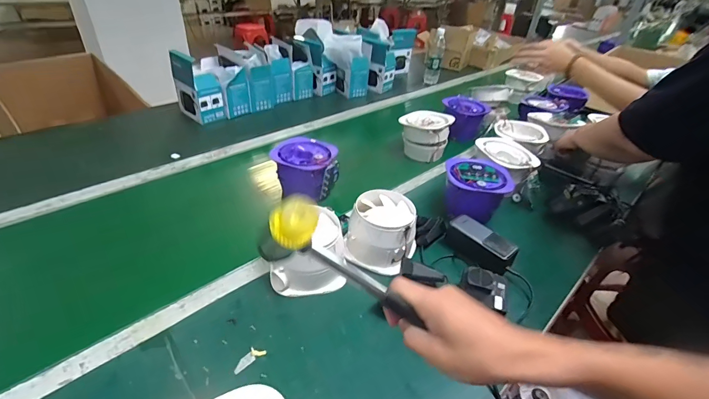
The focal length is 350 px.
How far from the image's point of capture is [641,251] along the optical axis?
1.045m

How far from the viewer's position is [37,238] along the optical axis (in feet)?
2.050

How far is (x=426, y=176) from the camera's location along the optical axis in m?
0.916

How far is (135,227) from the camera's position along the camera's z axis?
72.1 cm

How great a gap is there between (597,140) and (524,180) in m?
0.163

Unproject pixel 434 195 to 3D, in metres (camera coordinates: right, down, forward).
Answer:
(0.182, -0.009, 0.797)

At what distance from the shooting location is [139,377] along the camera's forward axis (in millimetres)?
466

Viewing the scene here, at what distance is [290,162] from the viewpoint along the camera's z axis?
77.1 centimetres

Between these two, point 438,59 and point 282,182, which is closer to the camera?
point 282,182

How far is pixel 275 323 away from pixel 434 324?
0.329 m

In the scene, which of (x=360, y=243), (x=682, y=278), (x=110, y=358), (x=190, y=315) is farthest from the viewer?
(x=682, y=278)

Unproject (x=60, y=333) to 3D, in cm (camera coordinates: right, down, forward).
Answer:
(-51.2, 23.3, 60.9)

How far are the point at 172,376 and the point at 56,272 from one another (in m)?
0.349

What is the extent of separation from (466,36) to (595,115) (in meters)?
0.736

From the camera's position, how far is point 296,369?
1.622 feet

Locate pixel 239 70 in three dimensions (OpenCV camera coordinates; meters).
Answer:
(-0.344, -0.385, 1.046)

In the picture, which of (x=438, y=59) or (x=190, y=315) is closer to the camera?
(x=190, y=315)

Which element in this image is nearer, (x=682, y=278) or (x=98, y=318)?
(x=98, y=318)

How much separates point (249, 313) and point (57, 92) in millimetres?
1430

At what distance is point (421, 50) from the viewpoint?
1834 millimetres

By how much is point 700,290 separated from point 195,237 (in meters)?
1.409

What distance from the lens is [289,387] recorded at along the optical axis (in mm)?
472

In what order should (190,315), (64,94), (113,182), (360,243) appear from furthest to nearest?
1. (64,94)
2. (113,182)
3. (360,243)
4. (190,315)
